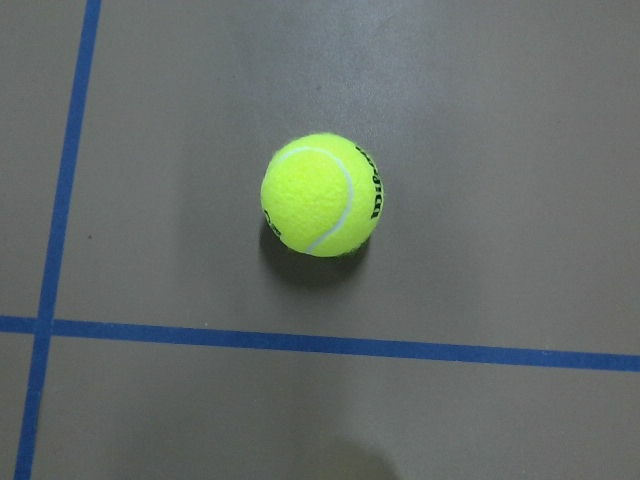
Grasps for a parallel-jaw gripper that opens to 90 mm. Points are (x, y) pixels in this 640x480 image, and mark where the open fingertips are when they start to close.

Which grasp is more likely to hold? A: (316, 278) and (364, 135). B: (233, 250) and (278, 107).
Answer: A

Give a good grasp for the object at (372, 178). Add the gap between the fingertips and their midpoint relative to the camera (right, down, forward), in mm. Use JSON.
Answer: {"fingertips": [[245, 195], [399, 204]], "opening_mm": 88, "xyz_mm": [1, -22, 261]}

